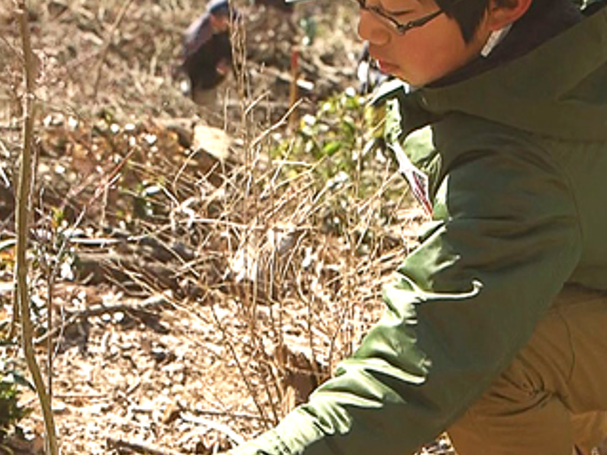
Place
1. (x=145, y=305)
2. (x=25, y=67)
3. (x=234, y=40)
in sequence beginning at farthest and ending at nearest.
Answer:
(x=145, y=305) > (x=234, y=40) > (x=25, y=67)

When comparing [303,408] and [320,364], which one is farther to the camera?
[320,364]

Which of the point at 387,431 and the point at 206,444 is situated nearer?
the point at 387,431

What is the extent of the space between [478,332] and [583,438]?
76 cm

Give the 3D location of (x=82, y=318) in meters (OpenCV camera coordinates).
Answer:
(-0.63, 0.26, 3.55)

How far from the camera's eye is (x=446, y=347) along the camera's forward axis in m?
1.98

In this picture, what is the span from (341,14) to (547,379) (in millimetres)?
7736

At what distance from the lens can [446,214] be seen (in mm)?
2088

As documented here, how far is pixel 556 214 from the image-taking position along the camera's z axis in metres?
2.11

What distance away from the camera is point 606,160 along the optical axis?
2.26m

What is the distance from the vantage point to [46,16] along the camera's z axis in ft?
24.1

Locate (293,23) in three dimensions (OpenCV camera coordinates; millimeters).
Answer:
(-69, -1463, 9092)

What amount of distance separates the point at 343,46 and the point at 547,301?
731cm

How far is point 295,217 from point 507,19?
2.65 ft

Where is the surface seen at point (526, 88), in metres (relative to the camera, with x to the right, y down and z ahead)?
(0.38, -0.24, 2.18)

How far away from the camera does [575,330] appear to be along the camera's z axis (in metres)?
2.38

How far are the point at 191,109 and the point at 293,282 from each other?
8.74ft

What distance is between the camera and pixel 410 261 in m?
2.06

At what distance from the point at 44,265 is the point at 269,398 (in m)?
0.81

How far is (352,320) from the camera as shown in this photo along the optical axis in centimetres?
289

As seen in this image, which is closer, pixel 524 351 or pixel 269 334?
pixel 524 351

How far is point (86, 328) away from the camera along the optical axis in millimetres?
3517

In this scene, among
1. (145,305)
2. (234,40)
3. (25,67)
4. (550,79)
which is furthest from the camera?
(145,305)
